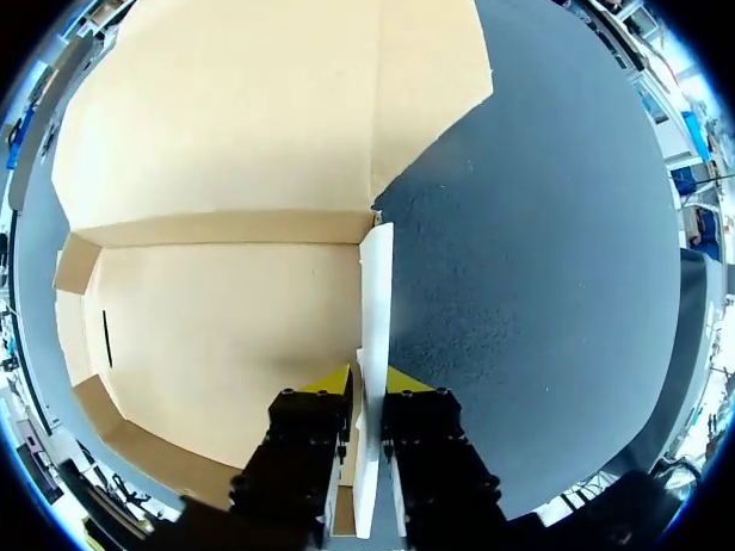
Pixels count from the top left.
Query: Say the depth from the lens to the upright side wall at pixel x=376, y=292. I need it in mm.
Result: Its depth is about 80 mm.
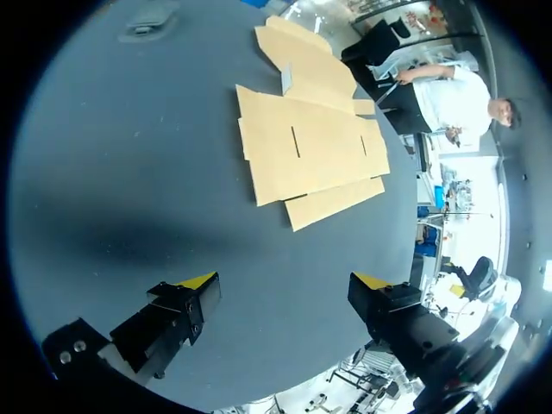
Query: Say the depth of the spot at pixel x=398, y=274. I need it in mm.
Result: Its depth is about 497 mm.
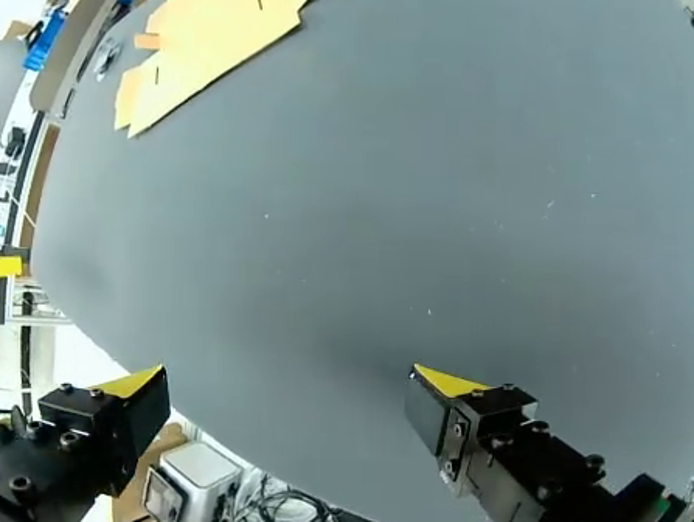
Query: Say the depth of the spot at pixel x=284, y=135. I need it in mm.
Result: Its depth is about 272 mm.
